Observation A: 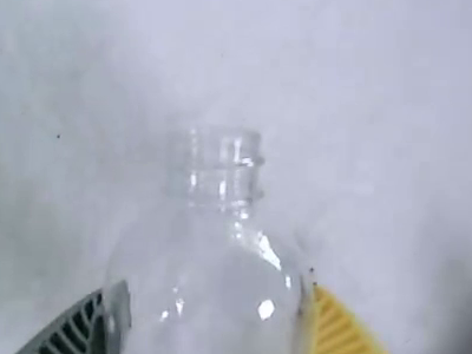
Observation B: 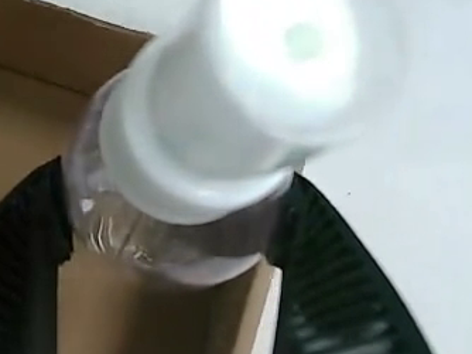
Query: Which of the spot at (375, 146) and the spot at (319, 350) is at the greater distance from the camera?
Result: Probably the spot at (375, 146).
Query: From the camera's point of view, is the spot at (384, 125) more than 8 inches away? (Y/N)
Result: Y
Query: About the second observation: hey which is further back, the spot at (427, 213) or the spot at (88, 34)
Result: The spot at (427, 213) is the more distant one.
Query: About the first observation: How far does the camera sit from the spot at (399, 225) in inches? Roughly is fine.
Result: I'd say 8 inches.
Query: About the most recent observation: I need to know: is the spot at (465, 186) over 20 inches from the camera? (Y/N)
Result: N
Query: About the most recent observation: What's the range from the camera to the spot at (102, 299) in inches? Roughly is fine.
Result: It's about 9 inches away.
